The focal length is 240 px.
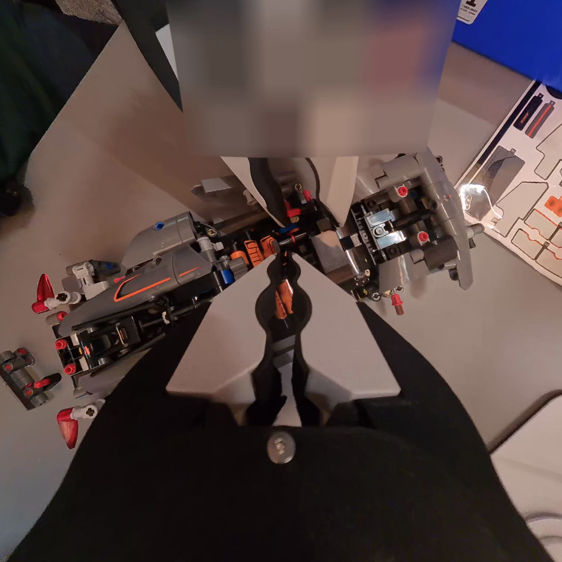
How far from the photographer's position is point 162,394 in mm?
63

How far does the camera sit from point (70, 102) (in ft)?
0.666

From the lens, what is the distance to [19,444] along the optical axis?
0.195m

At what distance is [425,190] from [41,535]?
0.200 m

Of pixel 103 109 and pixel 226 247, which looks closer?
pixel 226 247

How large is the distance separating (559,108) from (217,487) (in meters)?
0.319

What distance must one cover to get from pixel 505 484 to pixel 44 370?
0.359 m

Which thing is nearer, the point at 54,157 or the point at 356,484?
the point at 356,484

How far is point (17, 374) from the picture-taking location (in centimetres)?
18.1

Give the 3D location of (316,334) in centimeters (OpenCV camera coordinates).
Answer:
(1.2, 1.8, 8.0)

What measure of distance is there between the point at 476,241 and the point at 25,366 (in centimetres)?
36.1

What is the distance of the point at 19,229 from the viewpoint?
0.202 meters

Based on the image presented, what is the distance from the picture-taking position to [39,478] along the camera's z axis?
19.3 cm

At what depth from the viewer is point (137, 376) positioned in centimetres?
6.7

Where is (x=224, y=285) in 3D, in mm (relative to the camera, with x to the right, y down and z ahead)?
(-30, 3, 131)

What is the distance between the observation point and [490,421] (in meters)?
0.181

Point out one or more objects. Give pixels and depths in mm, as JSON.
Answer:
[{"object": "grey-and-orange lego car", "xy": [144, 286], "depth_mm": 137}]

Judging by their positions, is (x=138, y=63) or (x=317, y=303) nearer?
(x=317, y=303)
